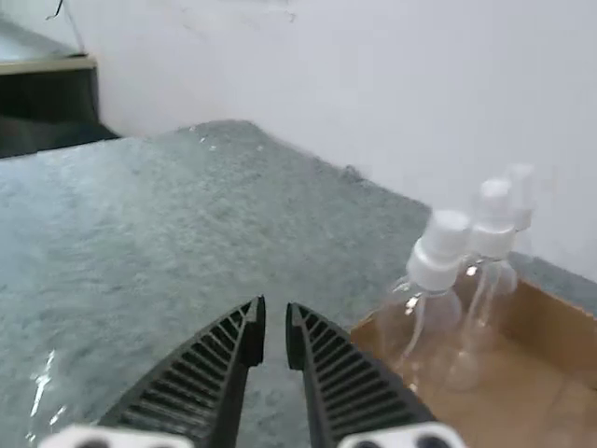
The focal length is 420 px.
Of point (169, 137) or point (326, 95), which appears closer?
point (326, 95)

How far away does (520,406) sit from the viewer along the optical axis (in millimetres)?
272

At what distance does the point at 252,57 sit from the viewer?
2.105 feet

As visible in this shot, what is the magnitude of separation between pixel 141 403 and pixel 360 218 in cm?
39.8

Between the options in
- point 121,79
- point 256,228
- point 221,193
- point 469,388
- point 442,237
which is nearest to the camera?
point 442,237

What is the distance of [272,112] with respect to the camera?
647mm

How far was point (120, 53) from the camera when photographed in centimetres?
96.5

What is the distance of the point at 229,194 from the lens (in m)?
0.489

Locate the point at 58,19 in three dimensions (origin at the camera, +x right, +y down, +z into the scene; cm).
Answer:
(-67.6, -55.7, 113.6)

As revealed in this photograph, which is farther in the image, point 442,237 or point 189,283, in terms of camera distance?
point 189,283

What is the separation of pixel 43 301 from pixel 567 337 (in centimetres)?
38.4

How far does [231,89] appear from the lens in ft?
2.306

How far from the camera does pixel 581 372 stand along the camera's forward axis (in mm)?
295

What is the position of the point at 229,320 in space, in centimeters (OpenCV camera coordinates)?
(-2.0, 2.5, 11.0)

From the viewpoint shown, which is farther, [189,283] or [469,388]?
[189,283]

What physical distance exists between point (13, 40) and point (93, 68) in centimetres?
29.8

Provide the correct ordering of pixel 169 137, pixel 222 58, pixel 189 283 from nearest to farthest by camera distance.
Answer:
1. pixel 189 283
2. pixel 169 137
3. pixel 222 58

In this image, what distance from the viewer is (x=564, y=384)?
0.290 meters

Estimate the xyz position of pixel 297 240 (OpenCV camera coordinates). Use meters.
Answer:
(-0.010, 0.016, 0.416)

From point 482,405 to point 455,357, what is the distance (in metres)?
0.038

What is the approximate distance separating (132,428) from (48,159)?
557 millimetres

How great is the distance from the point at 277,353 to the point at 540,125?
30.8cm

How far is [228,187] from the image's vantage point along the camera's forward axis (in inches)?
19.92
